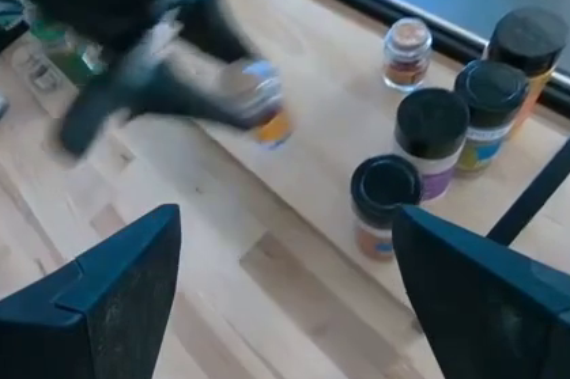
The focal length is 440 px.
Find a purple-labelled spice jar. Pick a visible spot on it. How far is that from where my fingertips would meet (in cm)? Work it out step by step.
Where the fingertips would meet: pixel (291, 222), depth ≈ 10.9 cm
Purple-labelled spice jar: pixel (431, 129), depth ≈ 28.2 cm
Forward = object depth - fingertip depth = 28.2 - 10.9 = 17.3 cm
Right of the fingertips ≈ 10.7 cm
Down from the fingertips ≈ -3.0 cm
Distance = sqrt(forward^2 + right^2 + down^2) = sqrt(17.3^2 + 10.7^2 + (-3.0)^2) = 20.6 cm
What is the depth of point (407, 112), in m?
0.292
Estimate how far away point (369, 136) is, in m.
0.412
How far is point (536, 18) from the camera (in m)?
0.298
